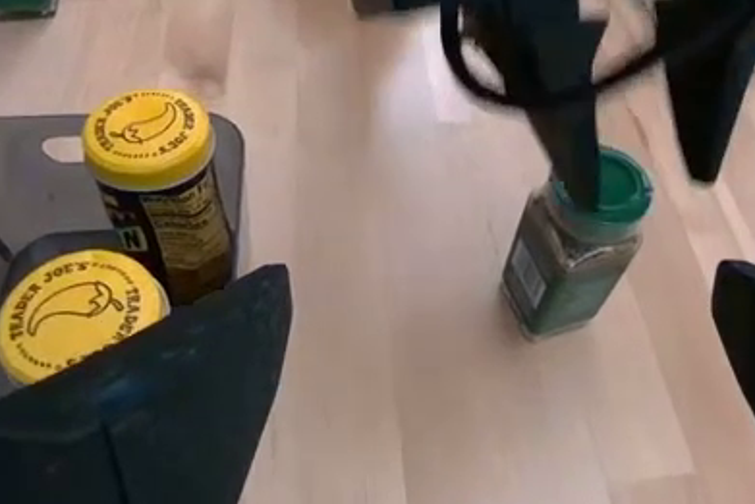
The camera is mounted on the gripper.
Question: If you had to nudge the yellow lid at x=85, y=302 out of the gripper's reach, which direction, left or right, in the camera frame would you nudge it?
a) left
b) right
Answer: a) left

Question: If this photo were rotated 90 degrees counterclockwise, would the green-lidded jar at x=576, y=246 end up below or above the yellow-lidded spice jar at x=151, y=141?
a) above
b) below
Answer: a) above

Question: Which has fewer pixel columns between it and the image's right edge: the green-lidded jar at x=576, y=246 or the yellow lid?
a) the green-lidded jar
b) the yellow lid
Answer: a) the green-lidded jar

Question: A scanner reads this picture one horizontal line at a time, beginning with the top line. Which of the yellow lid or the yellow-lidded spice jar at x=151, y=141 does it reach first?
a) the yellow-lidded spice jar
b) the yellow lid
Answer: a) the yellow-lidded spice jar

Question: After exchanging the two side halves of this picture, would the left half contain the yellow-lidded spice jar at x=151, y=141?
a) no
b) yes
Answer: a) no

